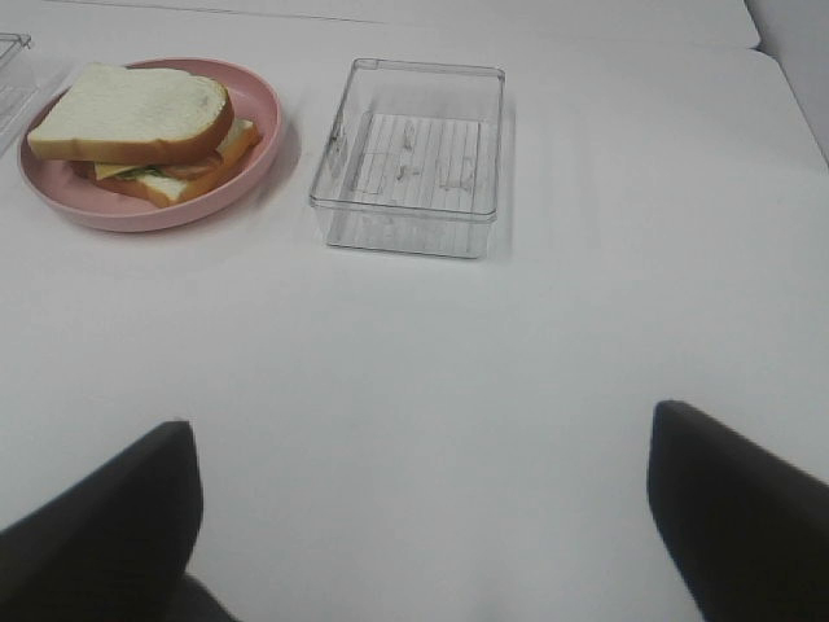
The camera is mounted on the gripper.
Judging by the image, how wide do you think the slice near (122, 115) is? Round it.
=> roughly 0.13 meters
